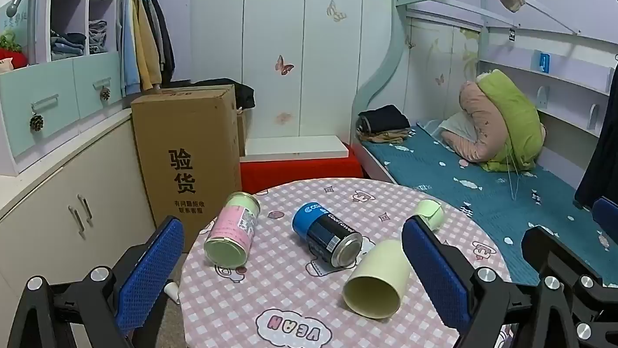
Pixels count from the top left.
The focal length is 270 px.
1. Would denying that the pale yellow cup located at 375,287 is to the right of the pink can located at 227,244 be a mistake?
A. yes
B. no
A. yes
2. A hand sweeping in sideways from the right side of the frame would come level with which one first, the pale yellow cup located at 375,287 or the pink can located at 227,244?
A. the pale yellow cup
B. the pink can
A. the pale yellow cup
